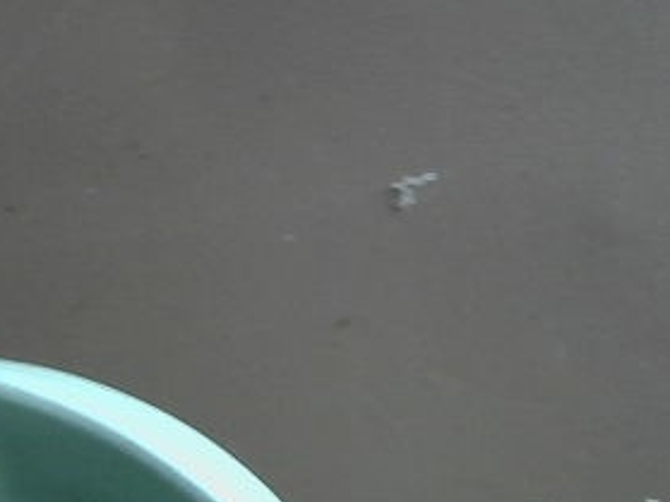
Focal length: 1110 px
**Find the depth of the spot at pixel (x=347, y=152).
1: 343 mm
2: 226 mm**
2

**What's the distance from my viewpoint to the spot at pixel (x=378, y=332)?
1: 342 mm
2: 225 mm
3: 97 mm
4: 148 mm**
2

**depth of the spot at pixel (x=486, y=246)
1: 222 mm
2: 122 mm**
1

